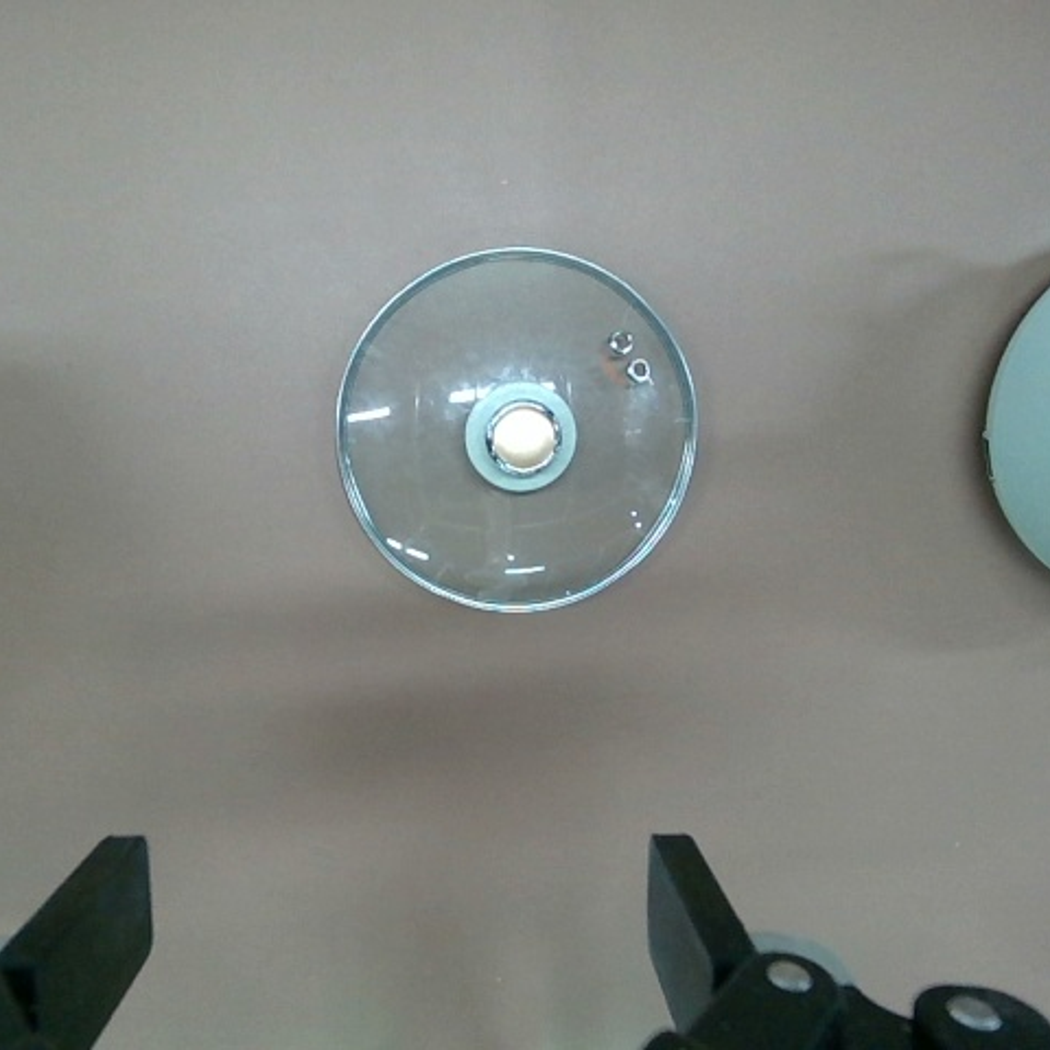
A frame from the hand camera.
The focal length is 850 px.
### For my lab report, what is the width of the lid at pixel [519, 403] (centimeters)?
23.6

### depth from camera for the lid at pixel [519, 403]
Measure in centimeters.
51.5

